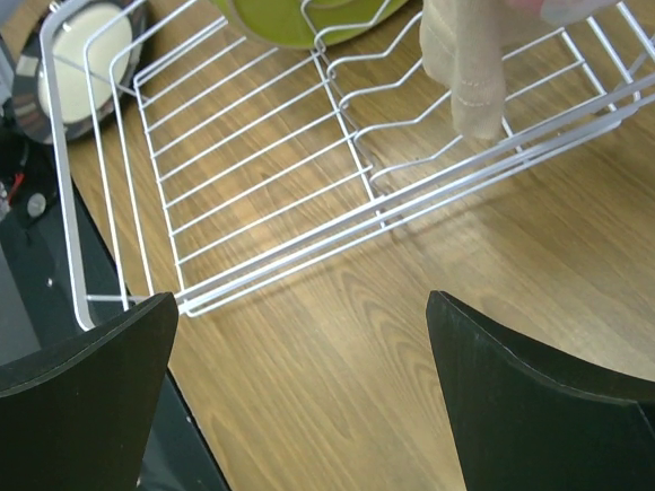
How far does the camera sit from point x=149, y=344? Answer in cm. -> About 12.6 cm.
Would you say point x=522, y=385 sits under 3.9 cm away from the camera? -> no
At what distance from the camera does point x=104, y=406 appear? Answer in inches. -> 3.9 in, roughly.
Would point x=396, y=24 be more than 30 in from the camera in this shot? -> no
